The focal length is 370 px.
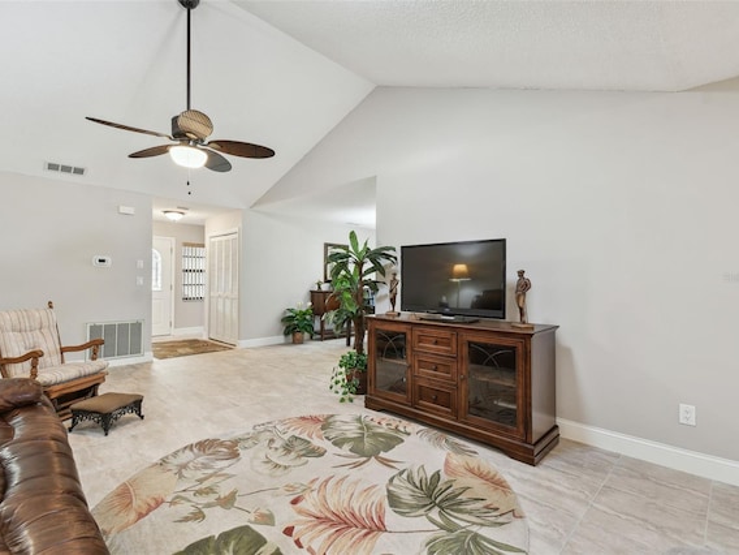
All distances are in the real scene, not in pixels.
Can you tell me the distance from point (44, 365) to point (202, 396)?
1404 mm

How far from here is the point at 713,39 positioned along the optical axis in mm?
1900

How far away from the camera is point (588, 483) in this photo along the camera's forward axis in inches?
90.5

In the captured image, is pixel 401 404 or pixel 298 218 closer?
pixel 401 404

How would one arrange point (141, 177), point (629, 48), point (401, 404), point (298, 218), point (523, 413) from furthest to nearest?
point (298, 218) → point (141, 177) → point (401, 404) → point (523, 413) → point (629, 48)

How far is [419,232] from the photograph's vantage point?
3839mm

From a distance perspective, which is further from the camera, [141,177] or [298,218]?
[298,218]

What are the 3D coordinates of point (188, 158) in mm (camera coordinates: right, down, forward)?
(-1462, -956, 2883)

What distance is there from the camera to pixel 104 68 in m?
3.32

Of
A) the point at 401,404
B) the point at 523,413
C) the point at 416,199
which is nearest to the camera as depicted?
the point at 523,413

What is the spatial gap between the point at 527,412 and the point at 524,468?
1.16 ft

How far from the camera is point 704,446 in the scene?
2.42 metres

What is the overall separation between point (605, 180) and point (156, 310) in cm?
808

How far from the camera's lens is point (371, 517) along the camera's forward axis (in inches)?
75.8

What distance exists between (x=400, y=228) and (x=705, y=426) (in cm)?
282

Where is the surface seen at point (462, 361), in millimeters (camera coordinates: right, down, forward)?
(710, 646, 2857)

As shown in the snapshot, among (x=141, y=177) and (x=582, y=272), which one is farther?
(x=141, y=177)

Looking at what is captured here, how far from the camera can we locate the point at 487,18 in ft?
6.92

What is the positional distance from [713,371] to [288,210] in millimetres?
5829

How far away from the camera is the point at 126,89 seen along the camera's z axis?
3583mm

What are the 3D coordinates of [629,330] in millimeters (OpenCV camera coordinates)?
(1832, 373, 2682)

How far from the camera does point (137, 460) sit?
2.44 meters

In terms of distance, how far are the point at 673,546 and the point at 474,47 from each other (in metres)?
2.98
